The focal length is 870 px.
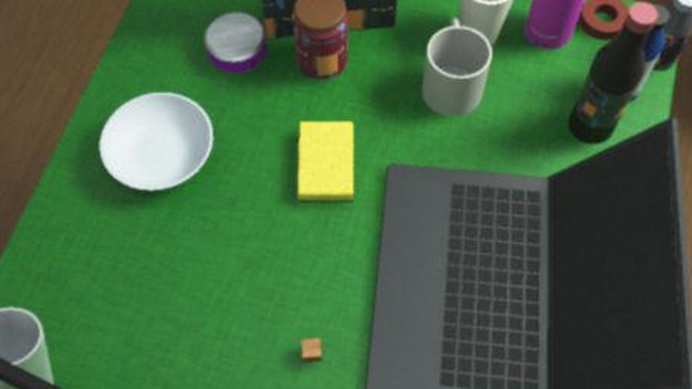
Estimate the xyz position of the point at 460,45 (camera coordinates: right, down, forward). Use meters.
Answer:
(0.153, -0.200, 1.162)

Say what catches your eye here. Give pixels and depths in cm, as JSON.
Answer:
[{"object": "can", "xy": [556, 2], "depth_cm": 113.4}, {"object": "mug", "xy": [11, 345], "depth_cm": 95.2}, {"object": "bowl", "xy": [156, 141], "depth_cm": 115.4}]

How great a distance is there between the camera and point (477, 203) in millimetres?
1099

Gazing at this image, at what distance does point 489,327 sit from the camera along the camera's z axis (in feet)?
3.361

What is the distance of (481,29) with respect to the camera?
3.872 feet

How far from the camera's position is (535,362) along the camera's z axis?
3.296 feet

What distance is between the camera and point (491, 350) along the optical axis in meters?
1.012

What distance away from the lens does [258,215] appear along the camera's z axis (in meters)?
1.106

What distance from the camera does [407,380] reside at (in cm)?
99.5

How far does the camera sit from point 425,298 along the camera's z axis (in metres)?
1.042

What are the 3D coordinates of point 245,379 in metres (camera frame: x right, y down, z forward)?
(-0.118, 0.216, 1.008)

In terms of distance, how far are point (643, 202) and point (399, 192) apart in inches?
11.68
